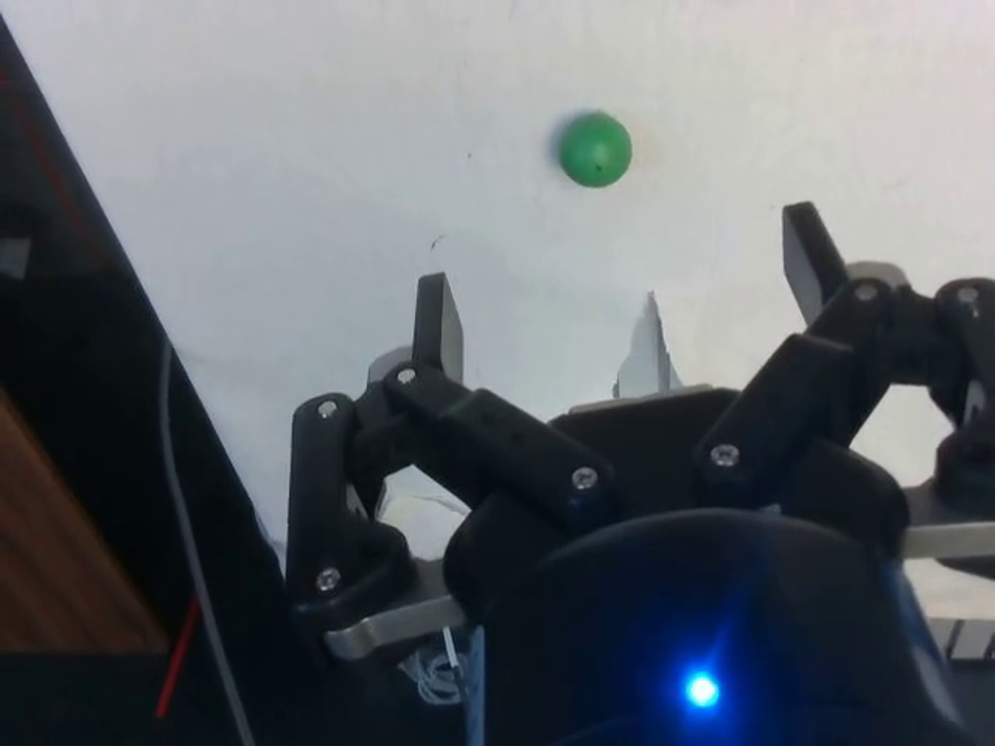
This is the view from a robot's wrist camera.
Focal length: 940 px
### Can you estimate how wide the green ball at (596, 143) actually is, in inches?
1.6 inches.

